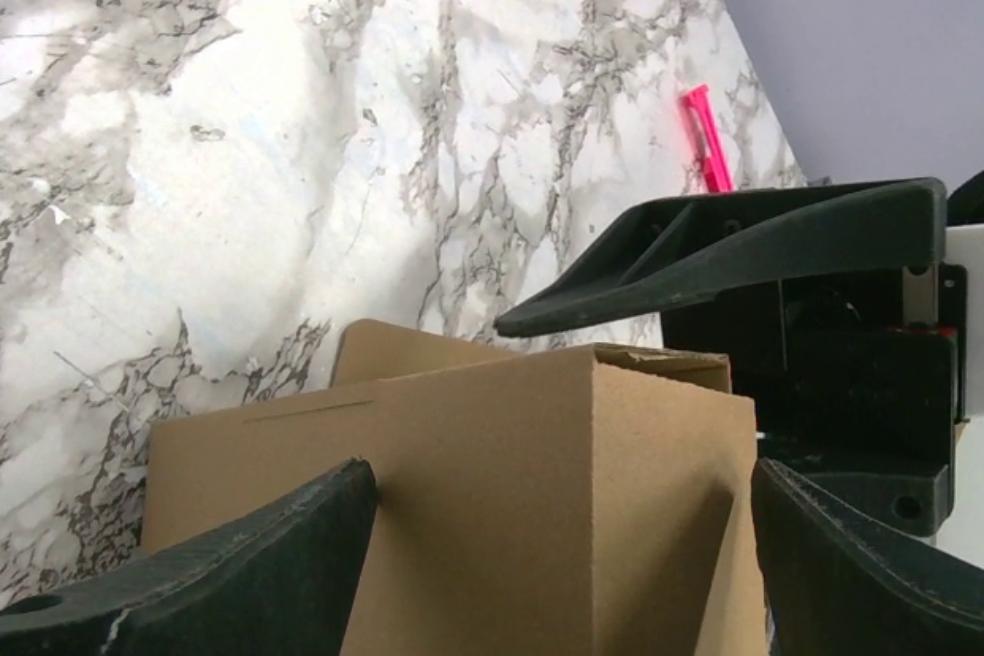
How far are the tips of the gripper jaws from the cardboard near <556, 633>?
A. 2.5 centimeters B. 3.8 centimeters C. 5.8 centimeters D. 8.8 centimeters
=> B
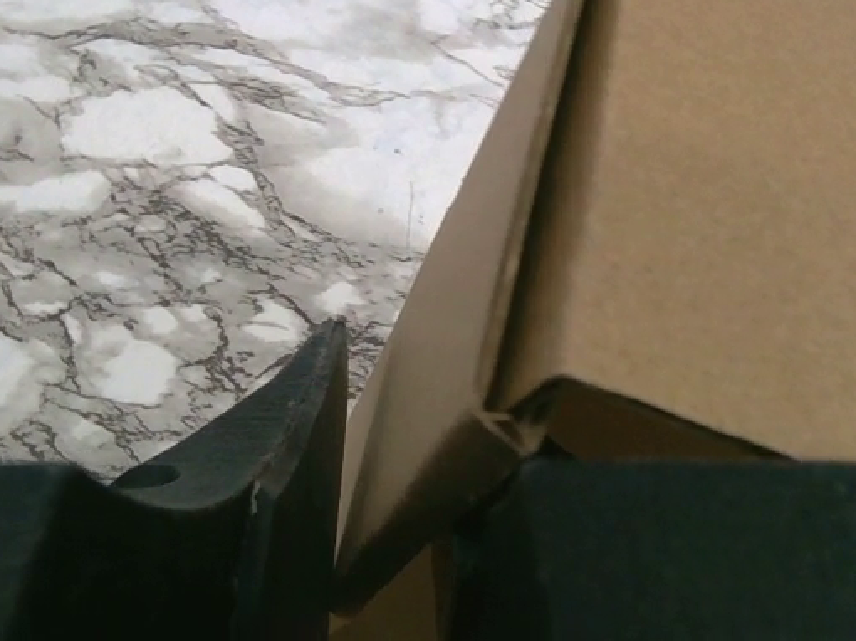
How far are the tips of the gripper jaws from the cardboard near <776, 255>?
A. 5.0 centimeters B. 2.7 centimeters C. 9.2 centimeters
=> C
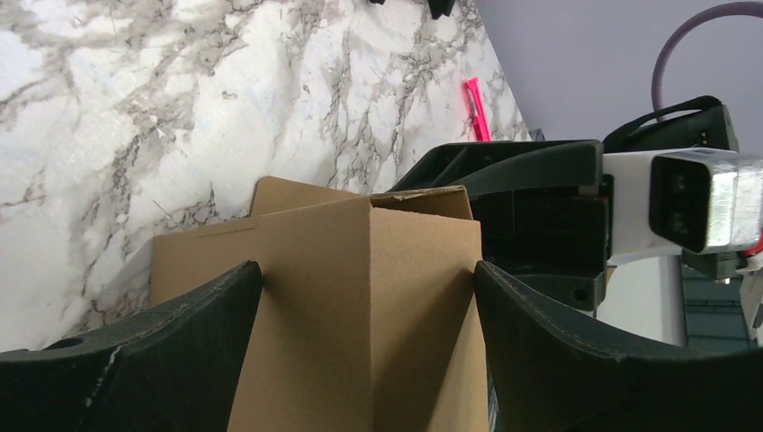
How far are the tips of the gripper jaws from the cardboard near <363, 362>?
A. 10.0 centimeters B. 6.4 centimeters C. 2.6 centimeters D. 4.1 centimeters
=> D
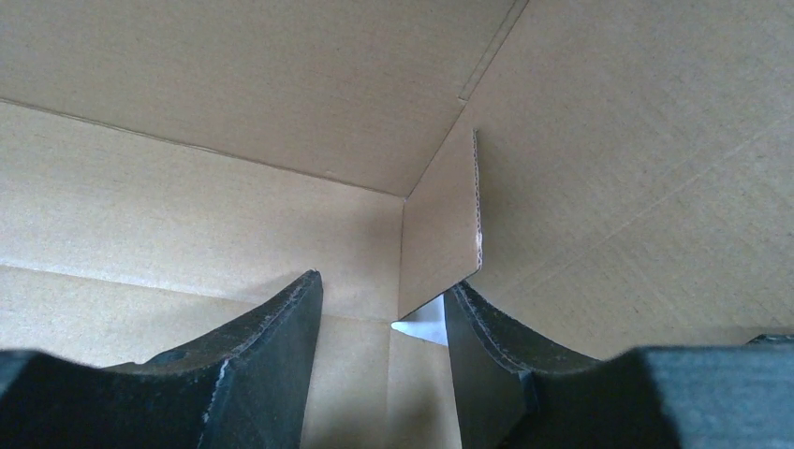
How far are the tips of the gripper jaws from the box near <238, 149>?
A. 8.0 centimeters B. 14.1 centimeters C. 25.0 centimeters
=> A
